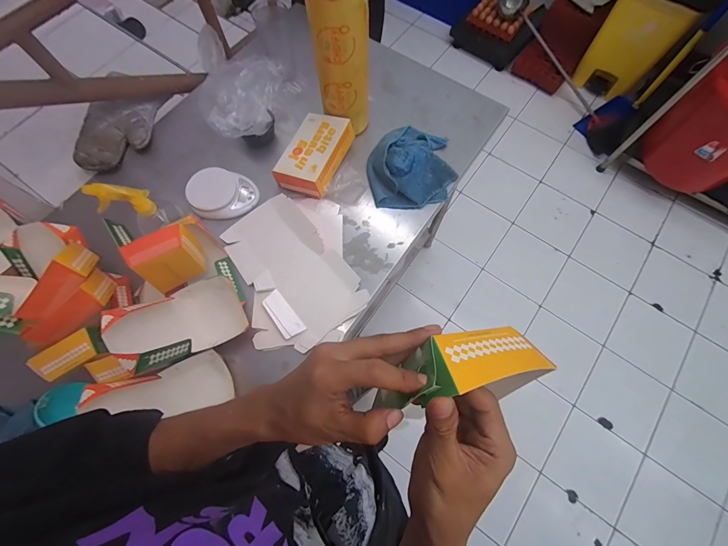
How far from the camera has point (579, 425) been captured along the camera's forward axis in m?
1.291

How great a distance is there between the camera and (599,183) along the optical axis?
1.666m

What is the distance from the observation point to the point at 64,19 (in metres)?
1.146

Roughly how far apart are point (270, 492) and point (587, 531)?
4.689 ft

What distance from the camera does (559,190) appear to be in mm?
1659

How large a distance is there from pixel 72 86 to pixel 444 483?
0.962 metres

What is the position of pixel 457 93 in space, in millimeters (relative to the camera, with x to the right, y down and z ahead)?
(233, -446, 816)

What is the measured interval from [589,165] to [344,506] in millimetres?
1945

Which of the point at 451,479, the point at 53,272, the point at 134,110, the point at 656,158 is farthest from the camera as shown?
the point at 656,158

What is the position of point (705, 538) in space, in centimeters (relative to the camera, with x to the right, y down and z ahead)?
(121.2, 94.1, 116.3)

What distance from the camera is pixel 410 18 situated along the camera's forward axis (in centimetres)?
203.8

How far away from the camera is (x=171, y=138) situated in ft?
2.599

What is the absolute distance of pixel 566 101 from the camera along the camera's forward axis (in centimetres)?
182.9

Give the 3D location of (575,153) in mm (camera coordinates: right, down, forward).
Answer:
(1116, -631, 1730)

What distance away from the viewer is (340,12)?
21.00 inches

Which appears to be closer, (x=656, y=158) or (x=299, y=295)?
(x=299, y=295)

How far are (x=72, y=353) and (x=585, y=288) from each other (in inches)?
72.36

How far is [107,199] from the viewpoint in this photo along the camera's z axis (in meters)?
0.566

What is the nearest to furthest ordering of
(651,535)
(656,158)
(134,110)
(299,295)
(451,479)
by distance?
(451,479) → (299,295) → (134,110) → (651,535) → (656,158)

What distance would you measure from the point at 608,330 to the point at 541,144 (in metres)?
1.007

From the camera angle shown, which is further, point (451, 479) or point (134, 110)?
point (134, 110)

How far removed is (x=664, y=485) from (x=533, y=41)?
2173 millimetres

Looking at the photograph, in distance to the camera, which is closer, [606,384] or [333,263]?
[333,263]
